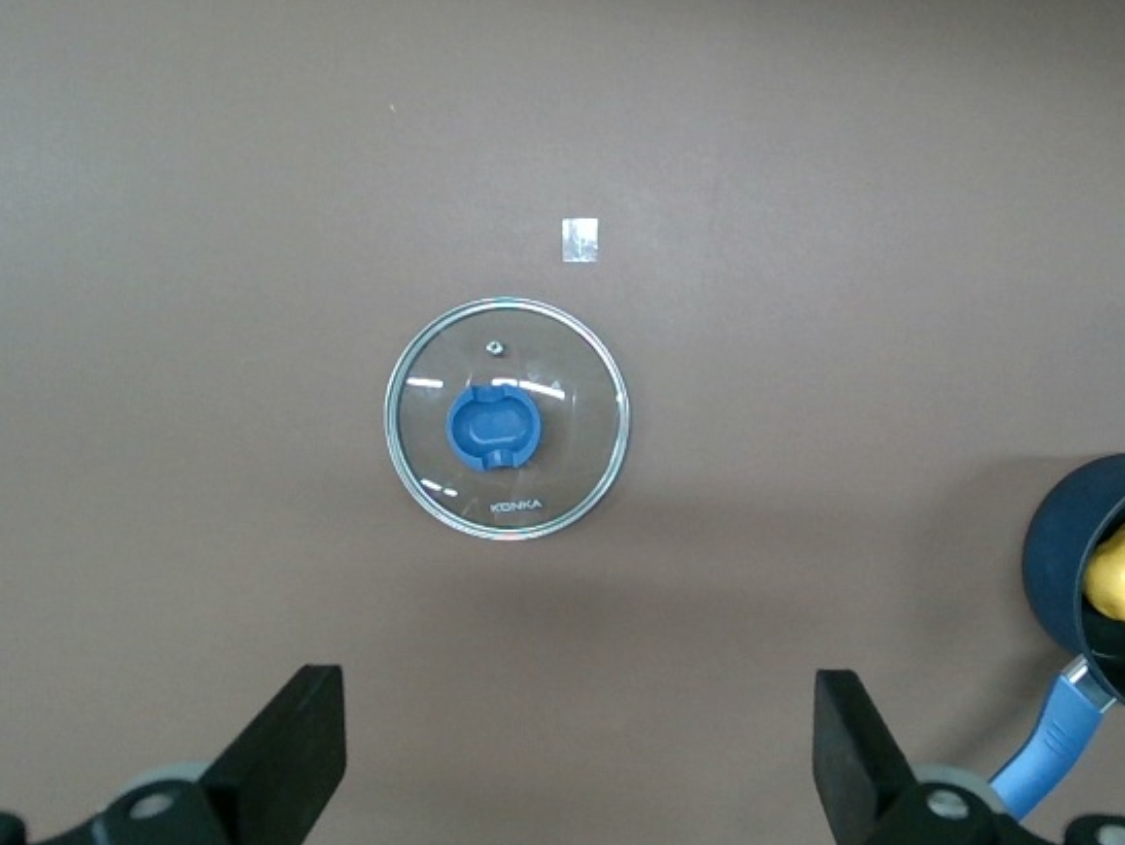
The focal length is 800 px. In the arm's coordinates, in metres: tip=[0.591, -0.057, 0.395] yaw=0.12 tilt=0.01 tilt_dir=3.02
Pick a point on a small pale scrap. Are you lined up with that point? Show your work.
Small pale scrap: pixel (577, 229)
Going straight down, the gripper lands at: (625, 422)
Error right in the picture ~ -0.031 m
Error up in the picture ~ 0.136 m
Picture right, in the arm's axes = (cos(yaw), sin(yaw)) = (cos(0.12), sin(0.12)) = (0.993, 0.120)
Picture up, in the arm's axes = (-sin(yaw), cos(yaw)) = (-0.120, 0.993)
Move = error right * picture right + error up * picture up = -0.031 * (0.993, 0.120) + 0.136 * (-0.120, 0.993) = (-0.047, 0.131) m
New position = tip + move = (0.591, -0.057) + (-0.047, 0.131) = (0.544, 0.074) m
Distance to move = sqrt((-0.047)**2 + 0.131**2) = 0.139 m
Lined up (within 0.02 m)? 0.139 >= 0.02, so no
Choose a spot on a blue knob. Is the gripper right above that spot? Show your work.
Blue knob: pixel (495, 425)
Going straight down, the gripper lands at: (625, 422)
Error right in the picture ~ -0.084 m
Error up in the picture ~ 0.006 m
Picture right, in the arm's axes = (cos(yaw), sin(yaw)) = (cos(0.12), sin(0.12)) = (0.993, 0.120)
Picture up, in the arm's axes = (-sin(yaw), cos(yaw)) = (-0.120, 0.993)
Move = error right * picture right + error up * picture up = -0.084 * (0.993, 0.120) + 0.006 * (-0.120, 0.993) = (-0.084, -0.004) m
New position = tip + move = (0.591, -0.057) + (-0.084, -0.004) = (0.507, -0.061) m
Distance to move = sqrt((-0.084)**2 + (-0.004)**2) = 0.084 m
Lined up (within 0.02 m)? 0.084 >= 0.02, so no
